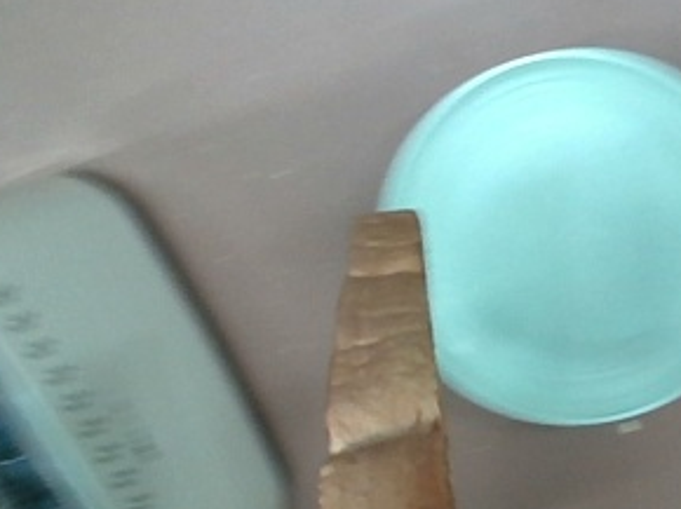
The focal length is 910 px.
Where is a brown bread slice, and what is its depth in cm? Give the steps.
Pixel: (390, 482)
Opposite edges: (322, 474), (446, 461)
Apparent span = sqrt((446 - 322)^2 + (474 - 461)^2) = 125 px
Real span ≈ 1.7 cm
Distance = focal length * real span / apparent span = 910 * 1.7 / 125 = 12.4 cm
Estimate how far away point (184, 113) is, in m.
0.487
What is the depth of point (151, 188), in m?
0.501
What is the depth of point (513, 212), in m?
0.479
